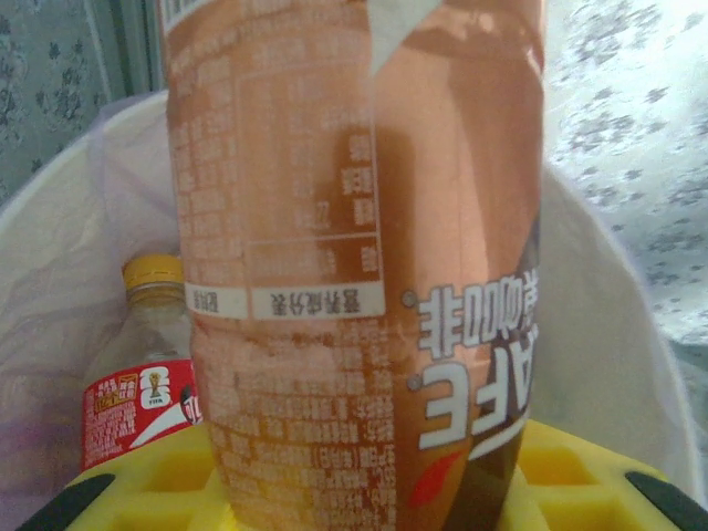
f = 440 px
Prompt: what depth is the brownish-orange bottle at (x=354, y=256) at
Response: 4.6cm

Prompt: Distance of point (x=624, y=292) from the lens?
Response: 19.9cm

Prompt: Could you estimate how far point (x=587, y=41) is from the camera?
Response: 28.1cm

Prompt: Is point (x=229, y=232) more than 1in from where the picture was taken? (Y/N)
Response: Y

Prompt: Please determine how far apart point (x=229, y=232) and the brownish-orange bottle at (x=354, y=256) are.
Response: 1.5cm

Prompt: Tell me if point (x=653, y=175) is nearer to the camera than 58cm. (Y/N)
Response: Y

